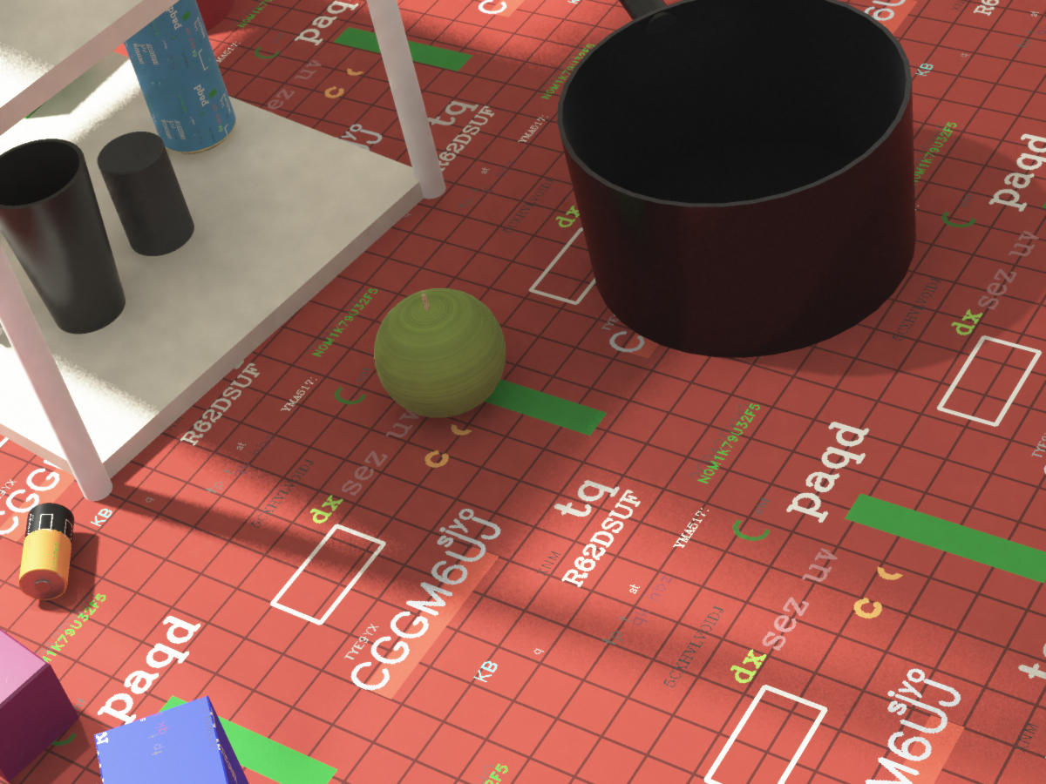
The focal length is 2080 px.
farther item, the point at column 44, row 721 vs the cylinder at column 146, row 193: the cylinder at column 146, row 193
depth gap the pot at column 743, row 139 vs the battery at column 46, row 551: 18 centimetres
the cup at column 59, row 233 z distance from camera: 122 centimetres
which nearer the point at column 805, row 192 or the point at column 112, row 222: the point at column 805, row 192
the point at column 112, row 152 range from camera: 129 centimetres
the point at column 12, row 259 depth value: 135 centimetres
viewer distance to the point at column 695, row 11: 125 centimetres
